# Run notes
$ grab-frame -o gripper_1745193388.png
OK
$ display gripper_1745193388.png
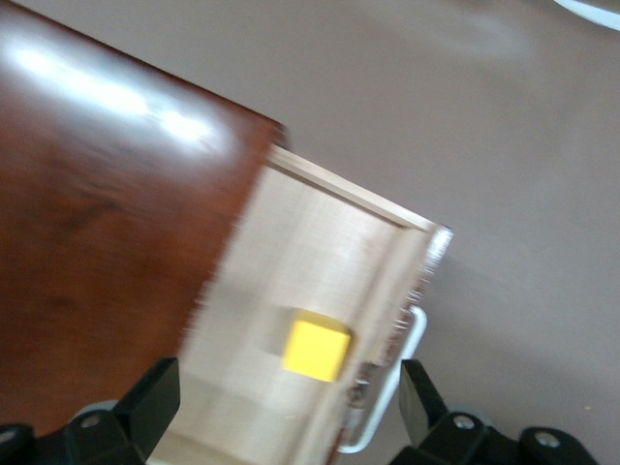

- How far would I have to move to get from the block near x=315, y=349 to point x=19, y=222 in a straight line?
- 270 millimeters
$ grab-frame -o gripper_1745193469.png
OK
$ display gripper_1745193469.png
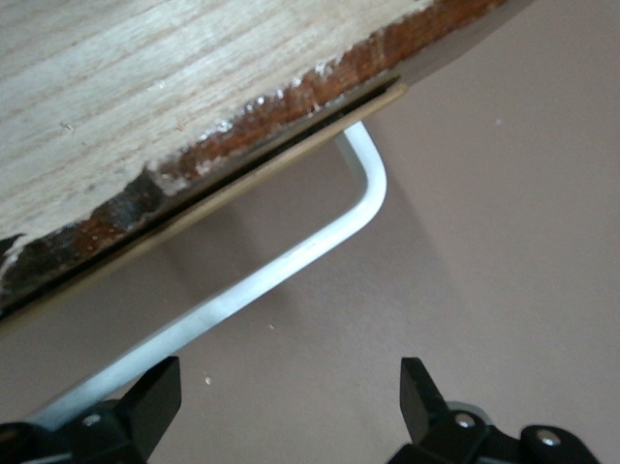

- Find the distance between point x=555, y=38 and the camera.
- 307 millimeters
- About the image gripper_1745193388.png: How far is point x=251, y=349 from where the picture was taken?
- 393 millimeters
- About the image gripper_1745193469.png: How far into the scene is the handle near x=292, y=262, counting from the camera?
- 135 millimeters
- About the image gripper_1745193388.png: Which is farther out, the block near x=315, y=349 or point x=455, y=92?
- point x=455, y=92
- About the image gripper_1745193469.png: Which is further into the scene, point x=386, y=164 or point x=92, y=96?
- point x=386, y=164
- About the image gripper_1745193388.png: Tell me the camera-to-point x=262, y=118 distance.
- 299 millimeters
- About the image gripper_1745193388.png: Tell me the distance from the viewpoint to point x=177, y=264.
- 302 millimeters
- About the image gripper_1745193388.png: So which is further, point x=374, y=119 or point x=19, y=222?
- point x=374, y=119
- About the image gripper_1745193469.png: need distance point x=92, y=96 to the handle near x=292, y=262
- 80 millimeters
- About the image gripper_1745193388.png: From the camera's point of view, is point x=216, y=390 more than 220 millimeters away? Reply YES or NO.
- YES
